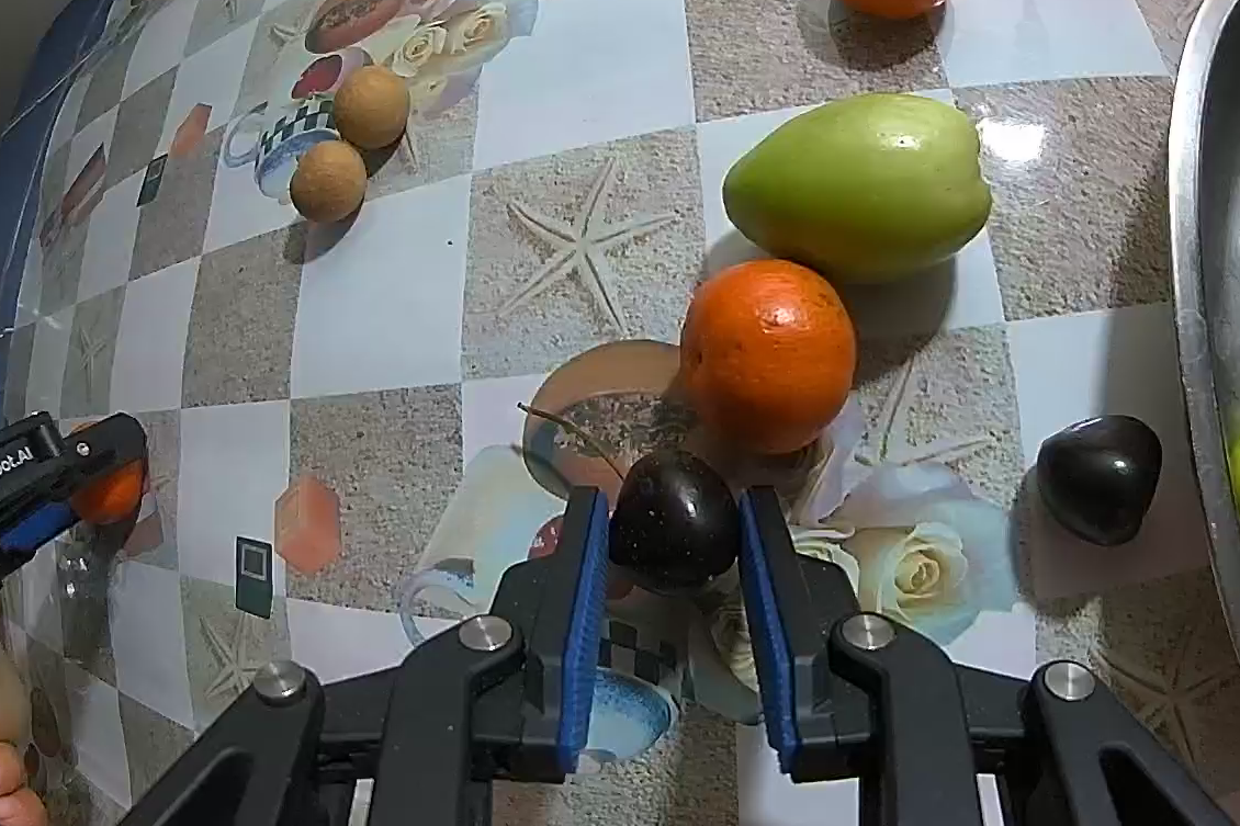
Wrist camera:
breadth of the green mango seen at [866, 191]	4 centimeters.
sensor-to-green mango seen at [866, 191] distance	12 centimeters.
